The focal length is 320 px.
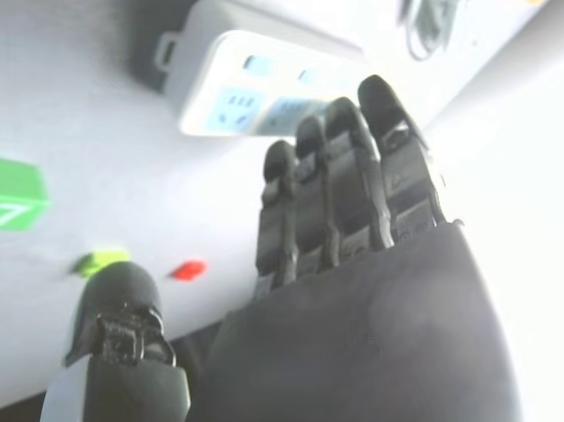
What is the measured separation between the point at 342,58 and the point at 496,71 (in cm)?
31.0

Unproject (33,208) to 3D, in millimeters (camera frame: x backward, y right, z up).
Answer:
(-183, -135, 1)

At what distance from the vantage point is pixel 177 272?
425mm

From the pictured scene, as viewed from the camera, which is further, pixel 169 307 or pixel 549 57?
pixel 169 307

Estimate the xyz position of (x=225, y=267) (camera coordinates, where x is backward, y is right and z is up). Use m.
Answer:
(-0.505, -0.087, -0.087)

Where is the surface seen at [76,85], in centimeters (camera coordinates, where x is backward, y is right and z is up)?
(-16.8, -10.3, 6.3)

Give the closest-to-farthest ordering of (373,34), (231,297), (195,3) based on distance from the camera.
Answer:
1. (195,3)
2. (373,34)
3. (231,297)

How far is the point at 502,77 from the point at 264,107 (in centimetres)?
37.1

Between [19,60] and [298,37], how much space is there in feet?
0.446

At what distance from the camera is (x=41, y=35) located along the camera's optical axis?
0.470ft

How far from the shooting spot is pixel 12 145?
0.177 meters

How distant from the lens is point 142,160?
234 mm

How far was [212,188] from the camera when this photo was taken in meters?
0.305

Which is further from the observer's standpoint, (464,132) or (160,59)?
(464,132)

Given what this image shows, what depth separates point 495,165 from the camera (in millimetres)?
462

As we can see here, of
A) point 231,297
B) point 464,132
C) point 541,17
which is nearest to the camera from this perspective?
point 541,17

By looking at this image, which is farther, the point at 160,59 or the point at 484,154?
the point at 484,154

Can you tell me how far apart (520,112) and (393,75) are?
0.798ft

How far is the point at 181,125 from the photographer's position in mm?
181

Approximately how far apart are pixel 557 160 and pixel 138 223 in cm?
52.5

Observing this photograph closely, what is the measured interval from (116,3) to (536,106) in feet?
1.601

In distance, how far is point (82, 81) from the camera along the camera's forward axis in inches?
6.63

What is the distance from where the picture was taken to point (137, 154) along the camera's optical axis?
0.227 metres
